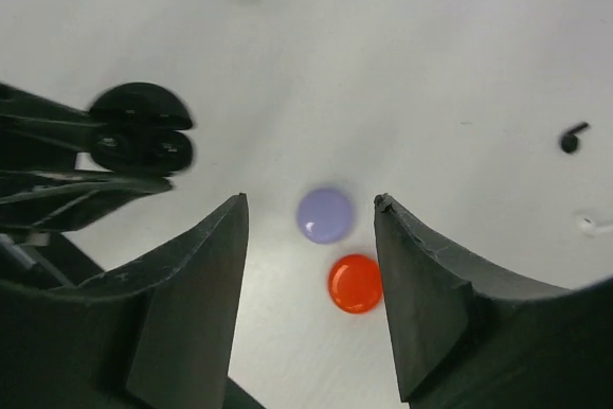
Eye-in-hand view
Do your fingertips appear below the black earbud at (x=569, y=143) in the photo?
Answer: yes
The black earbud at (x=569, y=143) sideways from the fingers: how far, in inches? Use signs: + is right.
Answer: 8.6
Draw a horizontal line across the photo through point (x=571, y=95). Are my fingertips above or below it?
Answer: below
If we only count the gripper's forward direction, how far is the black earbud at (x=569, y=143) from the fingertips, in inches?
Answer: 5.8
